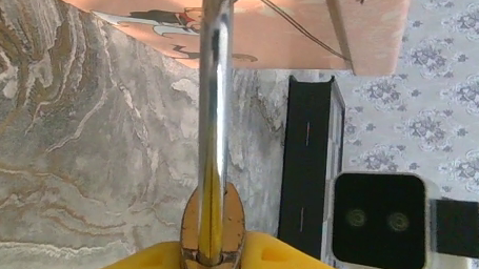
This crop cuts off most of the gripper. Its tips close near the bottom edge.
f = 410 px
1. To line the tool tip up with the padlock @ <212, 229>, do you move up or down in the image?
Going by the hand-eye camera, the hand must shift toward the padlock @ <212, 229> up.
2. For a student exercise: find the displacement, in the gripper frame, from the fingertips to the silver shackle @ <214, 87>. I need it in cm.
Expressed in the hand's own frame, the displacement to the silver shackle @ <214, 87> is 0.1cm to the right, 4.9cm up and 1.4cm back.
